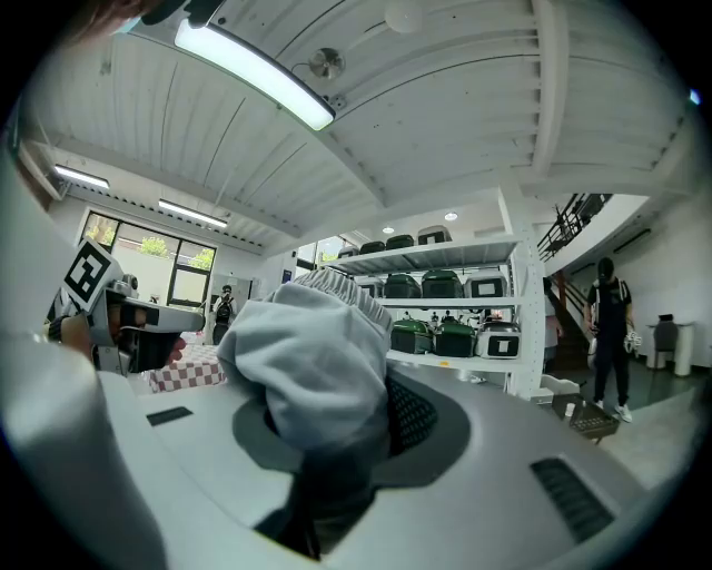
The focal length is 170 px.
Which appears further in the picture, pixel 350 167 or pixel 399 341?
pixel 350 167

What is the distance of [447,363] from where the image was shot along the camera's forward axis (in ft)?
3.257

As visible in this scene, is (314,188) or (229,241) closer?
(314,188)

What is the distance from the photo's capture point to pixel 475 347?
1.041 m

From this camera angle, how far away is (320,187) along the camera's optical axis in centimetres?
211.0

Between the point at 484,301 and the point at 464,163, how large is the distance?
149.8cm

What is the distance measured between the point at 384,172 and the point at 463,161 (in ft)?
2.901

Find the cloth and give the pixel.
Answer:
[317,373]

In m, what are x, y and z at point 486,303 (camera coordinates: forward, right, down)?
(0.919, 0.833, 0.136)

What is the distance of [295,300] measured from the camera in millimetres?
94

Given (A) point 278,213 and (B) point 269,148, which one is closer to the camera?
(B) point 269,148

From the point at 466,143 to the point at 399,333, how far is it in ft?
6.184

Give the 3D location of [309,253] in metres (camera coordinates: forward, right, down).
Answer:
(6.146, -1.760, -1.084)

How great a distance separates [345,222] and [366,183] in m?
0.924

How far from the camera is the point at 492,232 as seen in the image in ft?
12.495

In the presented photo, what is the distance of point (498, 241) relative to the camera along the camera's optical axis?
0.928 meters

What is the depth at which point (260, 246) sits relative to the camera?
4701 millimetres

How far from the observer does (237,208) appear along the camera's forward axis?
2.370m
